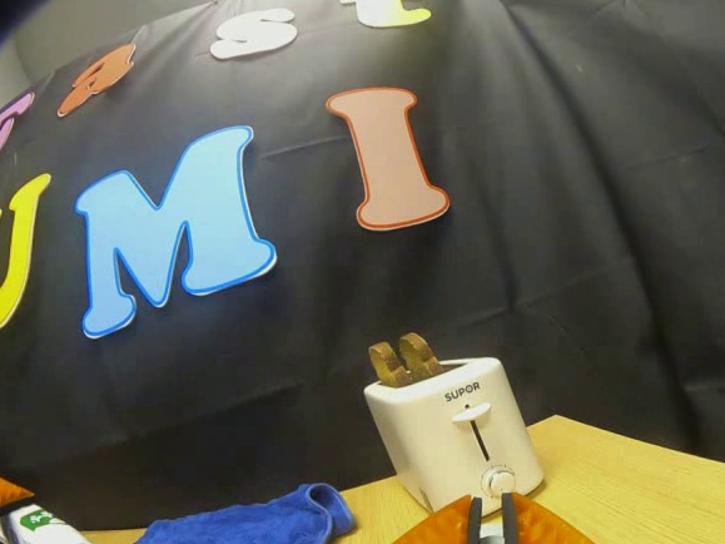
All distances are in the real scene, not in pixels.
distance from the spot at pixel (203, 214) to the spot at pixel (391, 491) is roughly 555 mm
The spot at pixel (184, 436) appears at a camera distance of 538 mm.
The z-distance from the camera to the spot at pixel (203, 214) is 622 mm.
Between the spot at pixel (167, 137) and the spot at pixel (535, 493), the one more in the foreground is the spot at pixel (535, 493).
The Euclidean distance from the spot at pixel (599, 233) to the spot at pixel (167, 137) measures 778 mm.
The spot at pixel (599, 233) appears at a camera distance of 512 mm.
